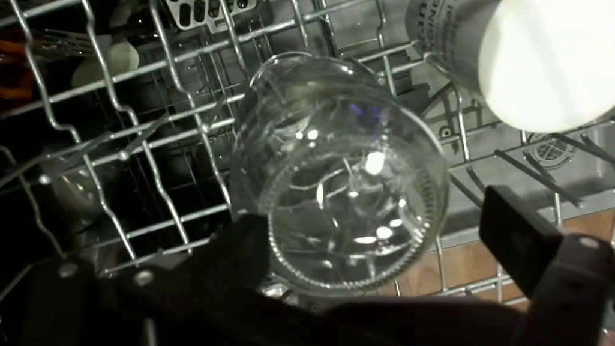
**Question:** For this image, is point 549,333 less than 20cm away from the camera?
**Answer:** Yes

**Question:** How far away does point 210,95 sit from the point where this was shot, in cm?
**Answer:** 66cm

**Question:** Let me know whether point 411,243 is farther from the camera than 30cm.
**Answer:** No

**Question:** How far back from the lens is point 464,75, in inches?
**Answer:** 8in

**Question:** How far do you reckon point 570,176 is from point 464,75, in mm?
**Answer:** 661mm

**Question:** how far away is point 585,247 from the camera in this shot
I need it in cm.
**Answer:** 12cm

